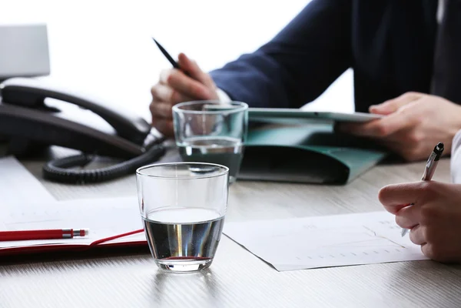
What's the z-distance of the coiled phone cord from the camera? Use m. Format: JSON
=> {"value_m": 1.281}
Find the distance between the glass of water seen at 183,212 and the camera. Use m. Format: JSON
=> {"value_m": 0.962}
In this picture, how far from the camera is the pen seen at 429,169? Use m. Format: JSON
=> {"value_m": 1.003}
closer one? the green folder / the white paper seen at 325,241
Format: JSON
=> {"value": "white paper"}
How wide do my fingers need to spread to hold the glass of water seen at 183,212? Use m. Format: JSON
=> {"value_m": 0.075}
